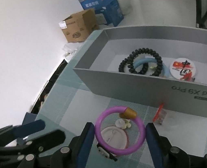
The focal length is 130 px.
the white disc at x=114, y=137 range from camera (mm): 147
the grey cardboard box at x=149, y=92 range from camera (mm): 126
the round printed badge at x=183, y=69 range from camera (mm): 154
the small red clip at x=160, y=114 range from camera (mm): 130
